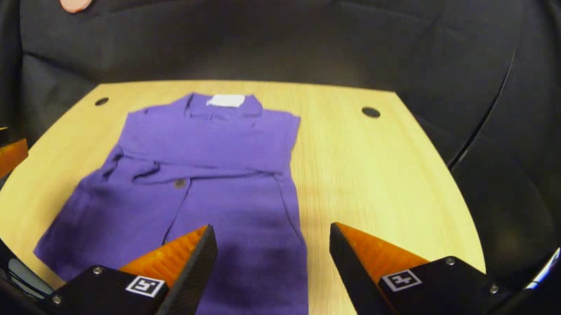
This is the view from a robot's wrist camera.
The camera is separated from point [266, 172] by 15.4 inches.
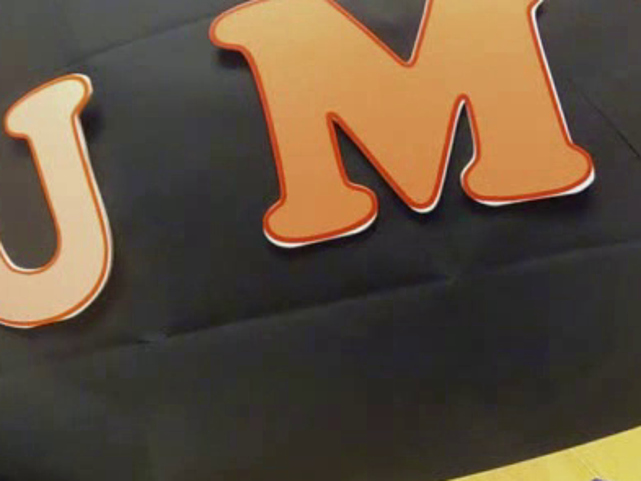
The camera is separated from point [250, 8] by 21.8 inches.
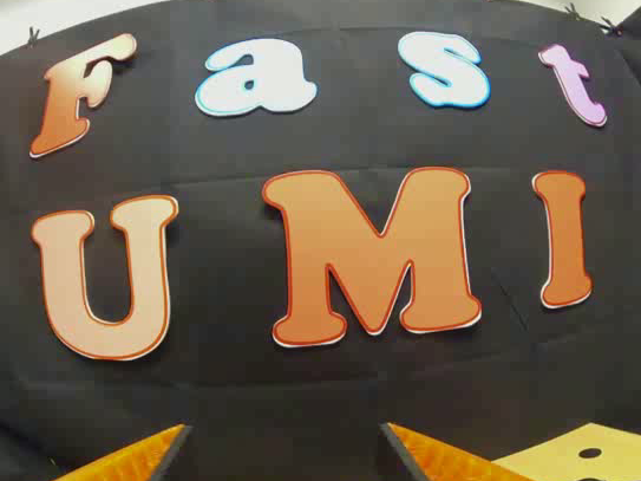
The camera is separated from point [226, 154] by 26.3 inches.
